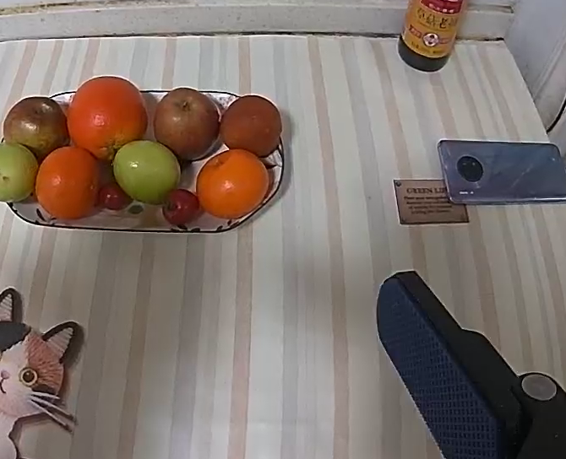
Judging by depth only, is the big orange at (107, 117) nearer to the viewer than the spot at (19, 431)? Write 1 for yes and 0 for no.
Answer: 0
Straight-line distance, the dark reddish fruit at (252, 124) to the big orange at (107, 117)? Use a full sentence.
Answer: Between the dark reddish fruit at (252, 124) and the big orange at (107, 117), the distance is 0.127 m.
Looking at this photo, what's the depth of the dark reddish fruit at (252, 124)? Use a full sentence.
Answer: The dark reddish fruit at (252, 124) lies at roughly 0.446 m from the camera.
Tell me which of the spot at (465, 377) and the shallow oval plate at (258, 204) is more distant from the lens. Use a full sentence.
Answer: For the spot at (465, 377) versus the shallow oval plate at (258, 204), the deeper object is the shallow oval plate at (258, 204).
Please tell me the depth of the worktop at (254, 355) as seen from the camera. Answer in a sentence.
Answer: The camera's distance to the worktop at (254, 355) comes out to 0.422 m.
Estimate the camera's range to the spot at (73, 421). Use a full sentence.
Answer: The spot at (73, 421) lies at roughly 0.379 m from the camera.
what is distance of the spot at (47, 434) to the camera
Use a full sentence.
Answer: In this image, the depth of the spot at (47, 434) is roughly 0.370 m.
